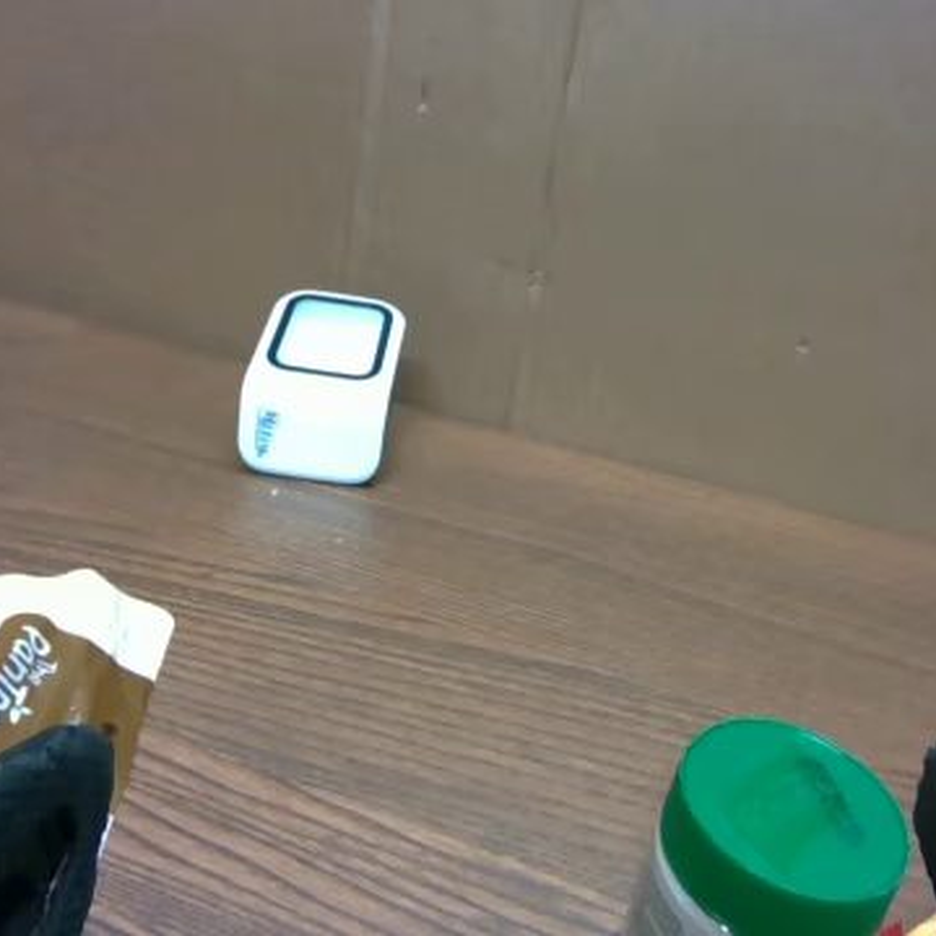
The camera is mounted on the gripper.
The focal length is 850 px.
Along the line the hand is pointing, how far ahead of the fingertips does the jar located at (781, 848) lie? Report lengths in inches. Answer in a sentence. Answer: Ignoring sideways offset, the jar located at (781, 848) is ahead of the fingertips along the gripper's pointing direction by 3.3 in.
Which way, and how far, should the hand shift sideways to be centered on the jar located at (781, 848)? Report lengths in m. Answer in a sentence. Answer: The TCP must translate sideways to align with the jar located at (781, 848), by 0.067 m to the right.
